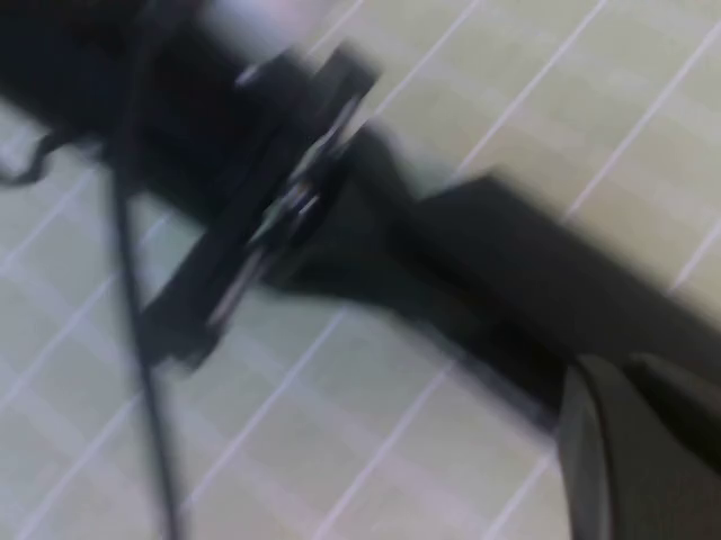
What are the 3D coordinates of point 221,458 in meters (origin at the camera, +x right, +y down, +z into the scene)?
(-0.055, 0.070, 0.277)

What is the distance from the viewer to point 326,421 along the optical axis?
273 mm

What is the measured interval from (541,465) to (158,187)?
0.165 metres

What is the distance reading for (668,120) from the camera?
28.6 cm

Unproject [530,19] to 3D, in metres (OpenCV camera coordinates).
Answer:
(0.081, -0.126, 0.326)

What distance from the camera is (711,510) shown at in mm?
70

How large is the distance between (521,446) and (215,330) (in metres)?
0.130

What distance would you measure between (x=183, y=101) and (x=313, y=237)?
5.2 centimetres

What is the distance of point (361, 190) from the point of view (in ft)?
0.685

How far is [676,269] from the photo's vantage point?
0.263 meters

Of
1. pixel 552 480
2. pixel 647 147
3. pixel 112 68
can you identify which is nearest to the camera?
pixel 112 68

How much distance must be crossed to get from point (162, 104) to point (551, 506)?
187 mm

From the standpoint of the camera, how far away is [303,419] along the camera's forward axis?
10.84 inches

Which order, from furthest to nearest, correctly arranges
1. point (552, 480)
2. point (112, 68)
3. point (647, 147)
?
point (647, 147) → point (552, 480) → point (112, 68)

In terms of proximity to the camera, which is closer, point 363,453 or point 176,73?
point 176,73

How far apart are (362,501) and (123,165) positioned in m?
0.151

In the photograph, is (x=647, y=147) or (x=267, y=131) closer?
(x=267, y=131)

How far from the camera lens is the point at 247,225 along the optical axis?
190mm

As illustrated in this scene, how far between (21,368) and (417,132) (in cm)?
20.9

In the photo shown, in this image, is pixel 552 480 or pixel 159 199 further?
pixel 552 480

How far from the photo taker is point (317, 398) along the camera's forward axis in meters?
0.277

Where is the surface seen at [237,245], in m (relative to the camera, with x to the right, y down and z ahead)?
(-0.033, -0.011, 0.188)

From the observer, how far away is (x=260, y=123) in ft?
0.652
